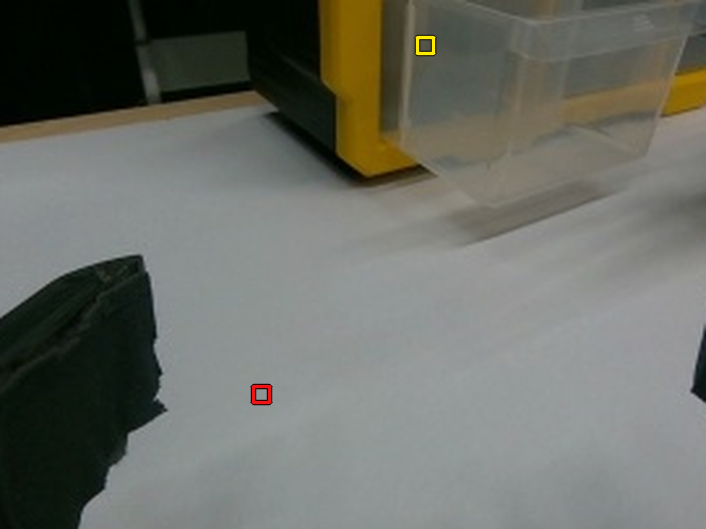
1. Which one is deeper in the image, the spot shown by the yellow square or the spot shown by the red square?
The spot shown by the yellow square.
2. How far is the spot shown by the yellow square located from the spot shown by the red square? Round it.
~6in.
